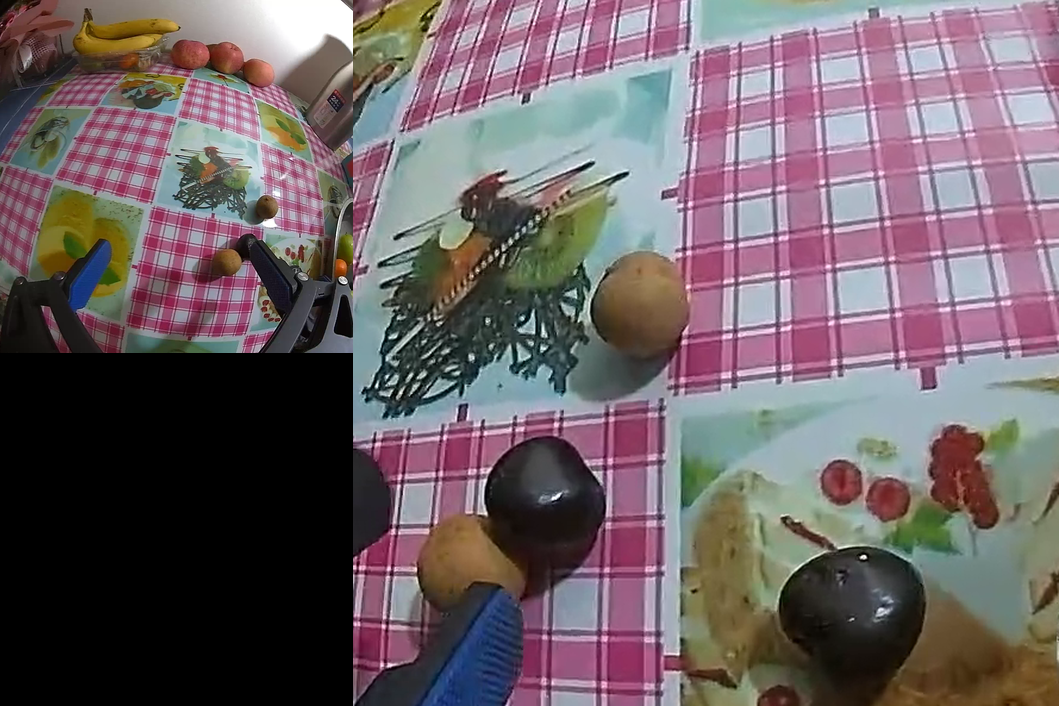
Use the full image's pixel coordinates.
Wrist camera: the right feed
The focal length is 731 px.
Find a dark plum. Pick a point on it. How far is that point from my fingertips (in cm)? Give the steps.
Where the fingertips would meet: at (793, 593), depth ≈ 12.9 cm
Dark plum: at (851, 613), depth ≈ 12.4 cm
Ahead = object depth - fingertip depth = 12.4 - 12.9 = -0.5 cm
Right of the fingertips ≈ 1.0 cm
Down from the fingertips ≈ 0.2 cm
Distance = √(ahead² + right² + down²) = √((-0.5)² + 1.0² + 0.2²) = 1.1 cm
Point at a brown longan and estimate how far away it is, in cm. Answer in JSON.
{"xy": [464, 558], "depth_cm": 14.2}
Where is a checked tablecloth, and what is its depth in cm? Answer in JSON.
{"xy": [887, 145], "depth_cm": 18.4}
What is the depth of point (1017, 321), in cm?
15.8
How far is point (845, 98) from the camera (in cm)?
19.5
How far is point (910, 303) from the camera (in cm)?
16.6
